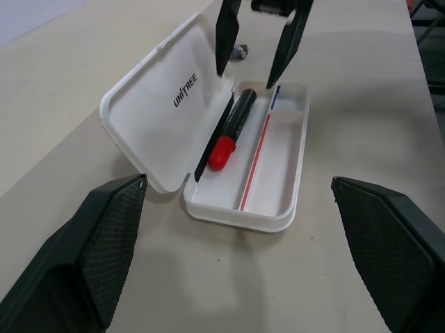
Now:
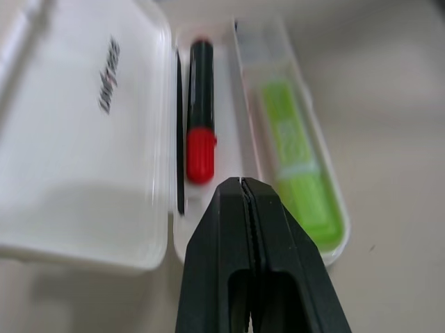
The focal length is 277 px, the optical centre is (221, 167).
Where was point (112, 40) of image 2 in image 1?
[193, 76]
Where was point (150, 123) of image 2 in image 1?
[198, 125]
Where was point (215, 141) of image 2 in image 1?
[234, 148]
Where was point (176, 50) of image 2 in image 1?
[232, 92]
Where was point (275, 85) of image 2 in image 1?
[288, 127]
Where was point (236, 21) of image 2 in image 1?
[279, 85]
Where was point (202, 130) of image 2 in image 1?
[228, 138]
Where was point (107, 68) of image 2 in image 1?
[184, 86]
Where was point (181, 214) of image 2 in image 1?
[196, 181]
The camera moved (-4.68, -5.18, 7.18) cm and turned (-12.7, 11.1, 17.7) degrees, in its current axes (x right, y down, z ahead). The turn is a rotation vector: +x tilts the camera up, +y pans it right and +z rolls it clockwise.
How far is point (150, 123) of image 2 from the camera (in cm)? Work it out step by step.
In image 1: (198, 125)
Lens distortion: small
With the camera's turn undone = (198, 125) rotated by (12.7, -11.1, -17.7) degrees = (117, 76)
Parallax in y = 76 - 123 = -47 px
Pixels from centre = 76 - 167 = -91 px
Depth = (focal length * move down - pixels from centre * move ahead) / parallax = (277 * (-5.18) - (-91) * 7.18) / (-47) = (-1434.86 - (-653.38)) / (-47) = -781.48 / (-47) = 16.6 cm
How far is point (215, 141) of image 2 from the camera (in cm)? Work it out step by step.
In image 1: (234, 148)
Lens distortion: small
With the camera's turn undone = (234, 148) rotated by (12.7, -11.1, -17.7) degrees = (163, 90)
Parallax in x = 163 - 215 = -52 px
Pixels from centre = 163 - 221 = -58 px
Depth = (focal length * move right - pixels from centre * move ahead) / parallax = (277 * (-4.68) - (-58) * 7.18) / (-52) = (-1296.36 - (-416.44)) / (-52) = -879.92 / (-52) = 16.9 cm
